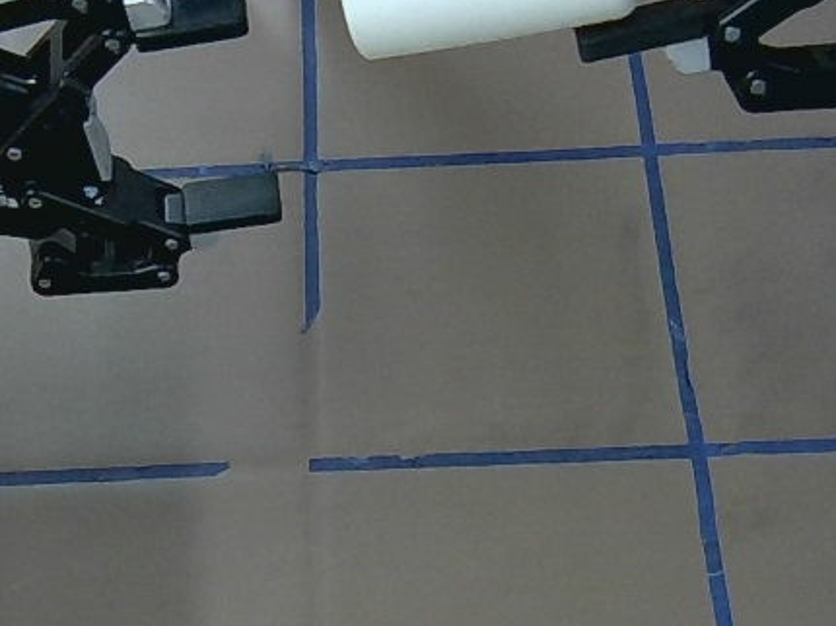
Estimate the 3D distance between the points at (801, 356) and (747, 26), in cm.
53.8
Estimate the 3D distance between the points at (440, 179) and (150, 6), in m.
0.558
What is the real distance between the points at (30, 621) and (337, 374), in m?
0.259
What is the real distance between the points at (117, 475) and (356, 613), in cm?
18.3
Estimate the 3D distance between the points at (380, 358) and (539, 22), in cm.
50.5
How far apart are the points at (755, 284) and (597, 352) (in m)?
0.121
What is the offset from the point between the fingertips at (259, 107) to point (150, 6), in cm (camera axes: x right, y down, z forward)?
-3.4, -1.9, -5.0
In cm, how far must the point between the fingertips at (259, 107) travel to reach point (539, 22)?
12.0
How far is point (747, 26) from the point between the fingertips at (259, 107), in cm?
17.1
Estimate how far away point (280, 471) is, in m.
0.885
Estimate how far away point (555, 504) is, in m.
0.864
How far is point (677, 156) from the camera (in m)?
0.963
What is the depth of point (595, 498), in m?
0.865
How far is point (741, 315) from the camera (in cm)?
91.2
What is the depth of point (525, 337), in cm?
91.1
